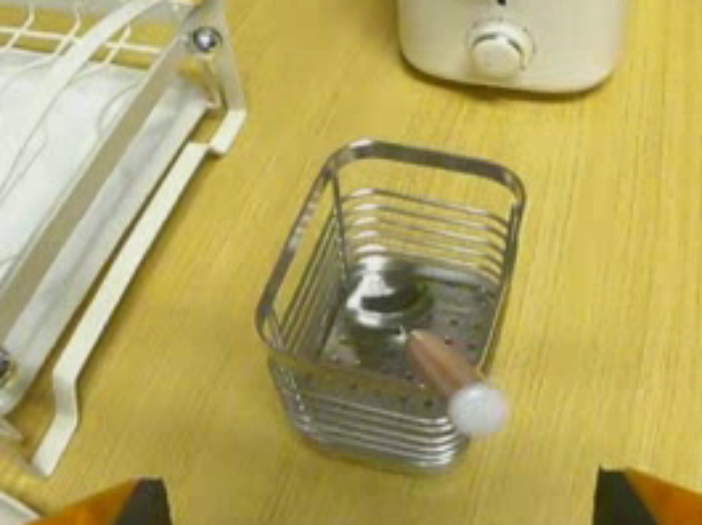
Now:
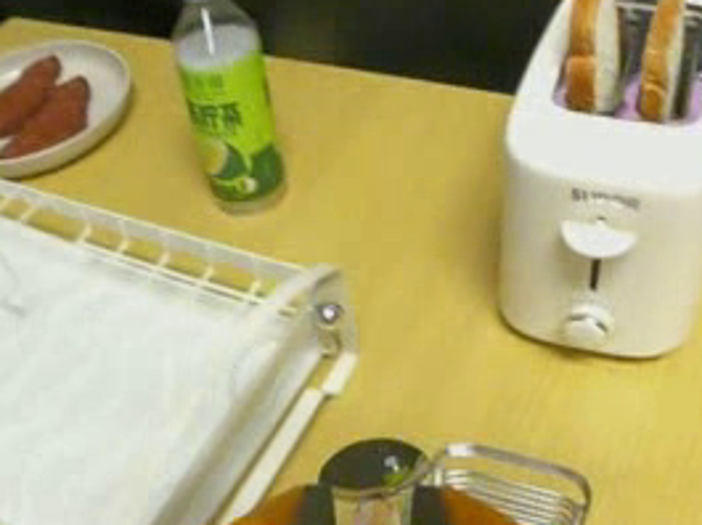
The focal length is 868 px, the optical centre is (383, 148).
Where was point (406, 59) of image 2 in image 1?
out of view
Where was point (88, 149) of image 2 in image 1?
out of view
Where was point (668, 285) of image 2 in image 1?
out of view
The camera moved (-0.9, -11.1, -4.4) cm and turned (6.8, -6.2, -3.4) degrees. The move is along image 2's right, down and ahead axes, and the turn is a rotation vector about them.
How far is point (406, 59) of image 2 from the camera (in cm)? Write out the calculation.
Match in image 1: out of view, so can't triangulate
Estimated depth ~ 83.6 cm
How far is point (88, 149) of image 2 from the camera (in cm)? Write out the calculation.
Match in image 1: out of view, so can't triangulate
Estimated depth ~ 70.9 cm
